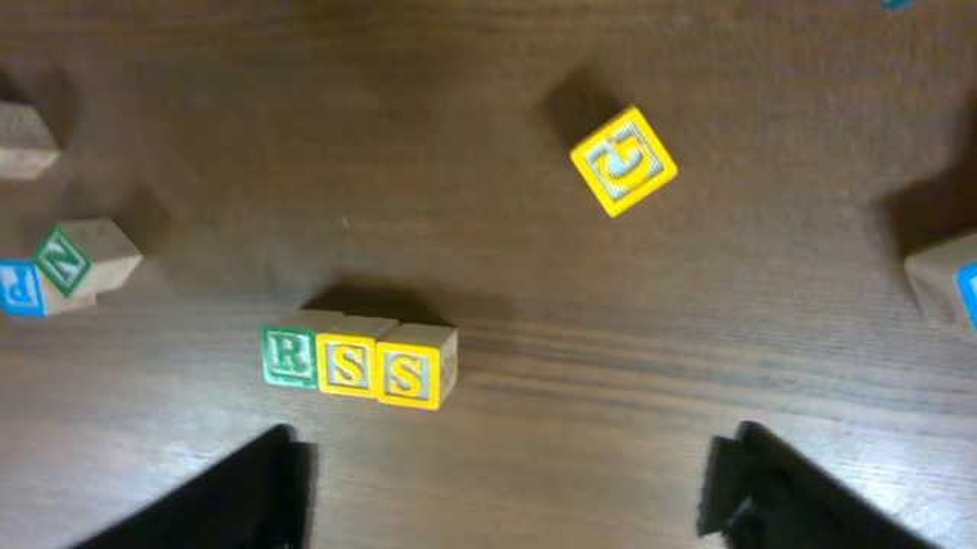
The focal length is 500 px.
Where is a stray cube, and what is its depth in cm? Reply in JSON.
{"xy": [622, 160], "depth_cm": 18.9}
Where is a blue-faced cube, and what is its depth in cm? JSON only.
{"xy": [32, 296], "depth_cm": 27.0}
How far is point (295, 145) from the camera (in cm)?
25.1
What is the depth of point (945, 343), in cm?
20.4
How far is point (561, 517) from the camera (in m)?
0.258
